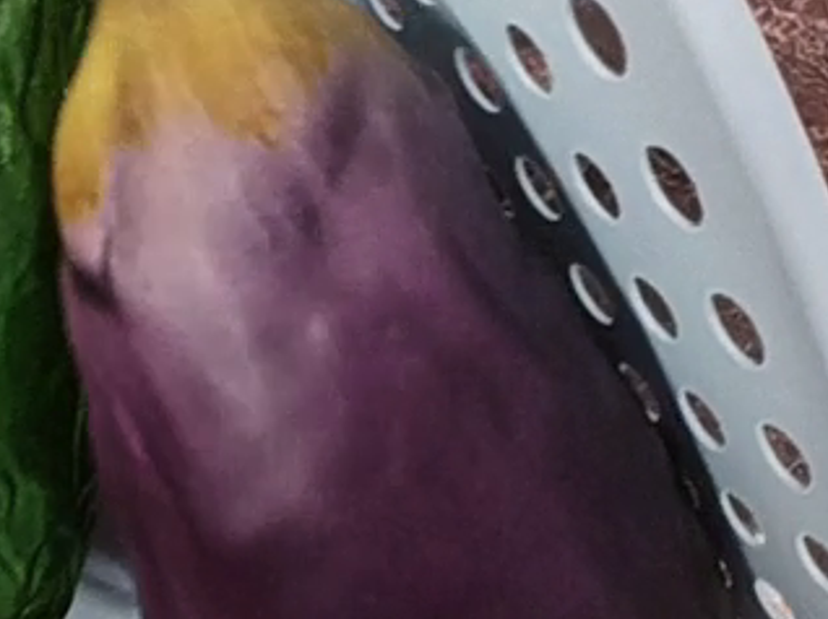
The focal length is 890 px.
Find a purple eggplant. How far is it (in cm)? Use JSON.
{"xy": [436, 599], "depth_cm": 8.7}
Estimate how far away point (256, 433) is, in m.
0.085
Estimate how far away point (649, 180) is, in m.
0.080
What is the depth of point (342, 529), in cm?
8.6
